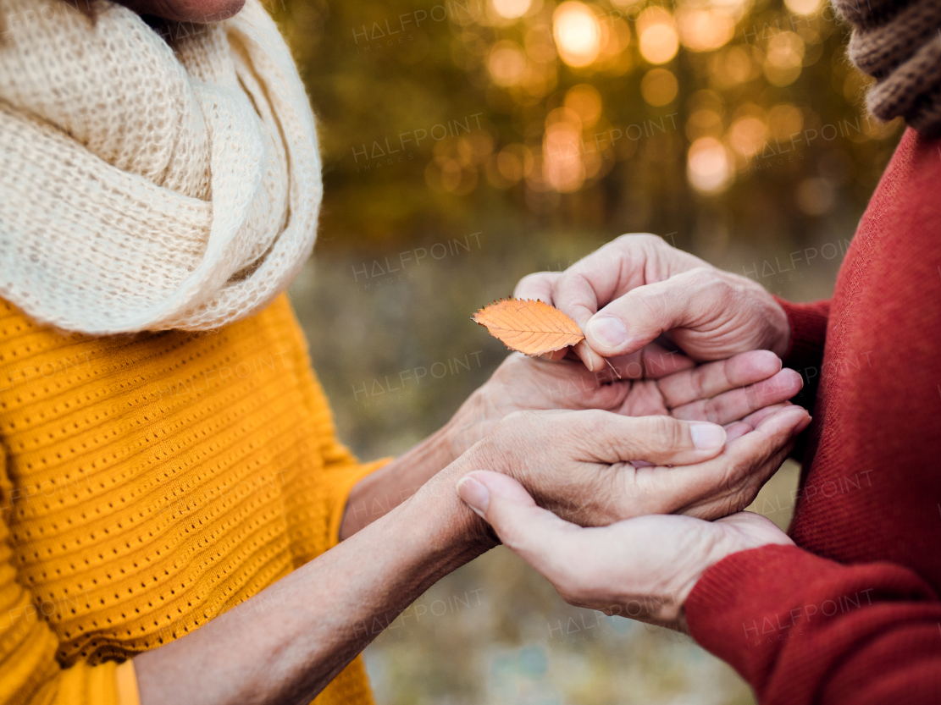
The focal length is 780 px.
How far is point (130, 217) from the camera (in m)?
0.472
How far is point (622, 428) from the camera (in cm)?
51.6
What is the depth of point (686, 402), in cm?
60.7
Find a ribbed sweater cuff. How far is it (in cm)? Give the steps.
Pixel: (750, 604)
Opposite edges: (711, 651), (800, 549)
Span in pixels = sqrt((800 - 711)^2 + (651 - 549)^2) = 135 px
Real span: about 7.2 cm
Depth = focal length * real span / span in pixels = 780 * 7.2 / 135 = 41.6 cm
